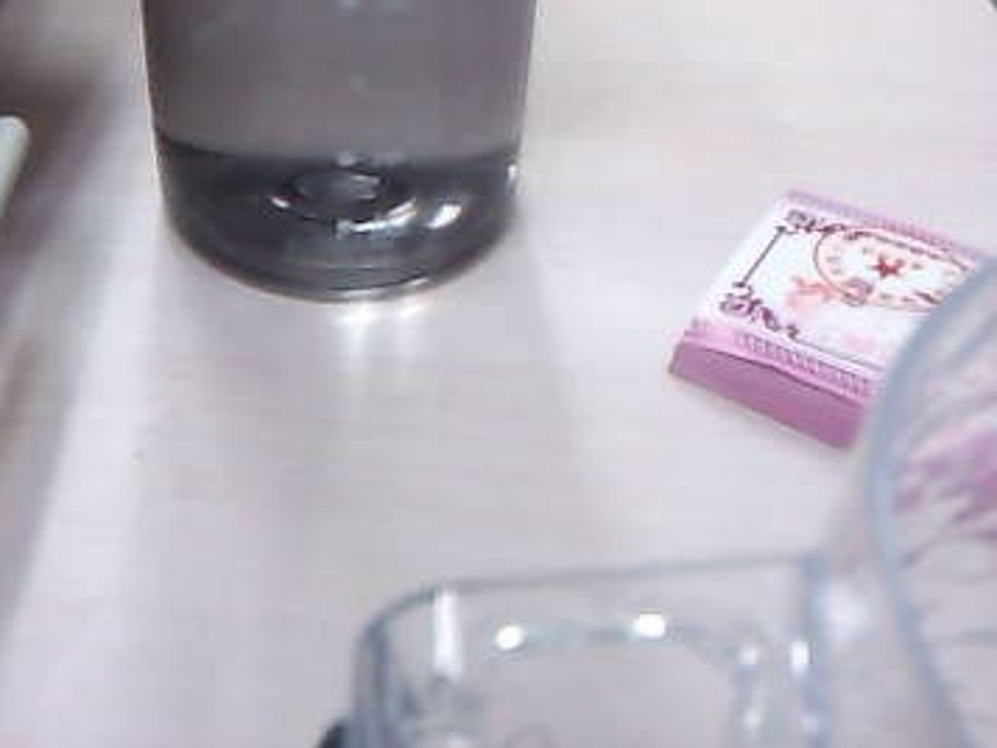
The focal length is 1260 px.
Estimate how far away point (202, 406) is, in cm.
20.9
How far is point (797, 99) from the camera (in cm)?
30.1
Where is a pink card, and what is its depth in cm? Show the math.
Pixel: (797, 333)
Edge pixels: (737, 249), (892, 359)
Size in the image = √((892 - 737)² + (359 - 249)²) = 190 px
Physical size ≈ 3.5 cm
Distance from the camera = focal length · physical size / size in the image = 1260 · 3.5 / 190 = 23.2 cm
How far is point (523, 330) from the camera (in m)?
0.230
